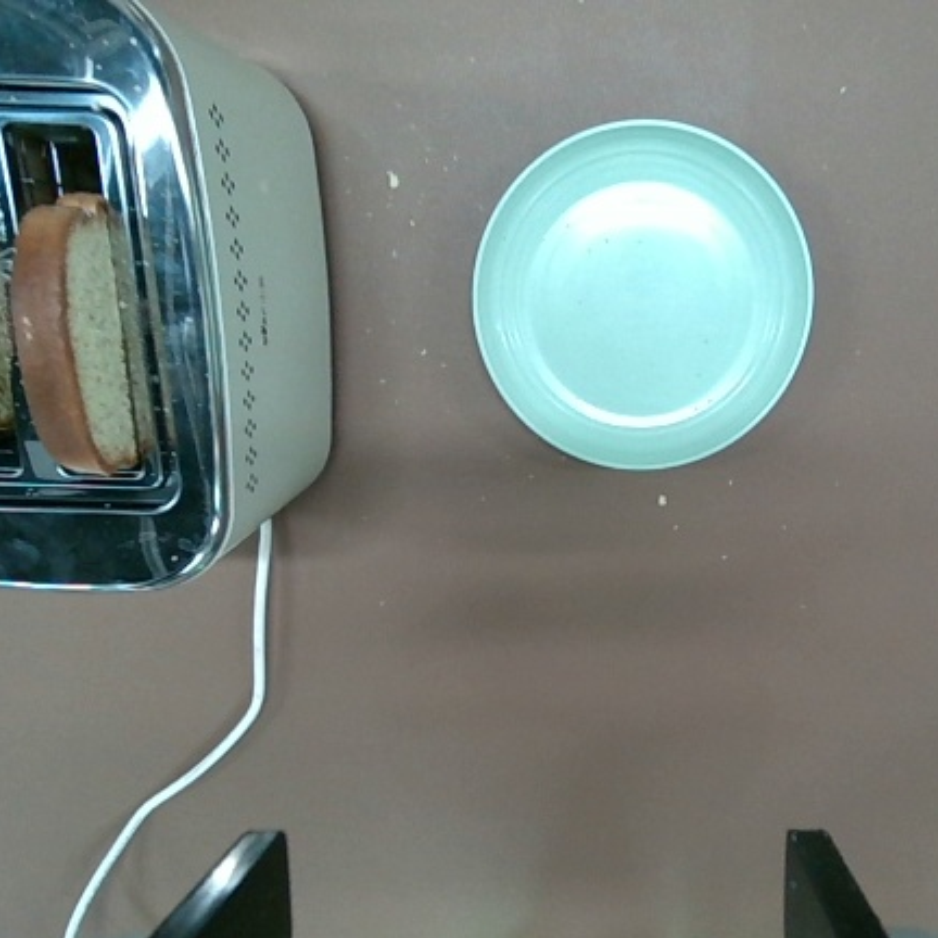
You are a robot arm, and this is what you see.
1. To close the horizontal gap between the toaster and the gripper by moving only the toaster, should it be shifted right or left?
right
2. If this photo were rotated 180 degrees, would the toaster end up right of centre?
yes
